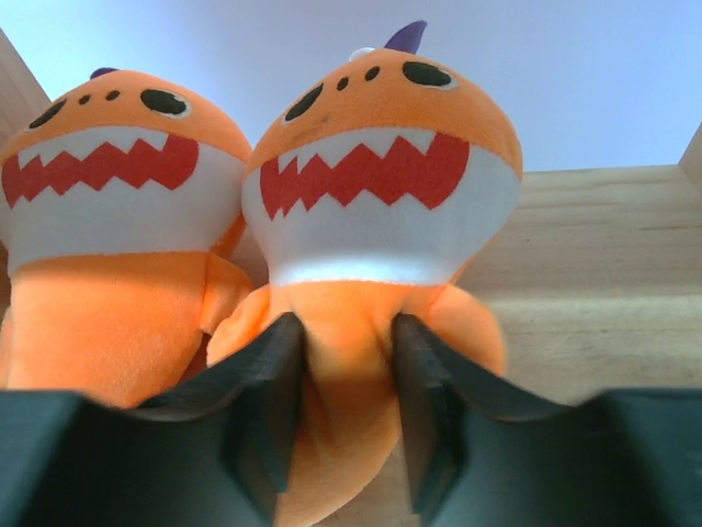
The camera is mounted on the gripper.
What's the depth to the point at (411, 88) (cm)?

14.7 cm

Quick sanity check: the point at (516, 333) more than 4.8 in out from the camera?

yep

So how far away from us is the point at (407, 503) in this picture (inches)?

6.2 in

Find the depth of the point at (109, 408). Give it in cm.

3.8 cm

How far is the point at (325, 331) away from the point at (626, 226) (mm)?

192 mm

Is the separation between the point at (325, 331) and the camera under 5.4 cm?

nope

